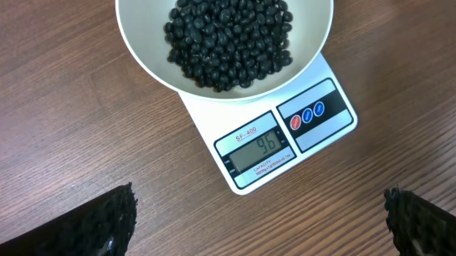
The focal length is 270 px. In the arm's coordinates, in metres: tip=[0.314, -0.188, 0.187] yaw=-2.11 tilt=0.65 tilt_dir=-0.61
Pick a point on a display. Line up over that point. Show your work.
Display: pixel (265, 145)
Spot straight below the gripper: (256, 172)
Offset right in the picture ≈ 0.008 m
Offset up in the picture ≈ 0.027 m
Picture right, in the arm's axes = (cos(yaw), sin(yaw)) = (cos(-2.11), sin(-2.11)) = (-0.513, -0.858)
Picture up, in the arm's axes = (-sin(yaw), cos(yaw)) = (0.858, -0.513)
Move = offset right × picture right + offset up × picture up = 0.008 × (-0.513, -0.858) + 0.027 × (0.858, -0.513) = (0.019, -0.021) m
Goal = tip + move = (0.314, -0.188) + (0.019, -0.021) = (0.333, -0.209) m
Distance to move = √(0.019² + (-0.021)²) = 0.028 m
Lined up already (within 0.02 m)? 0.028 ≥ 0.02, so no
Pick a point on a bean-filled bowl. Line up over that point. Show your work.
Bean-filled bowl: pixel (222, 47)
Spot straight below the gripper: (256, 172)
Offset right in the picture ≈ -0.035 m
Offset up in the picture ≈ 0.117 m
Picture right, in the arm's axes = (cos(yaw), sin(yaw)) = (cos(-2.11), sin(-2.11)) = (-0.513, -0.858)
Picture up, in the arm's axes = (-sin(yaw), cos(yaw)) = (0.858, -0.513)
Move = offset right × picture right + offset up × picture up = -0.035 × (-0.513, -0.858) + 0.117 × (0.858, -0.513) = (0.118, -0.030) m
Goal = tip + move = (0.314, -0.188) + (0.118, -0.030) = (0.432, -0.218) m
Distance to move = √(0.118² + (-0.030)²) = 0.122 m
Lined up already (within 0.02 m)? 0.122 ≥ 0.02, so no
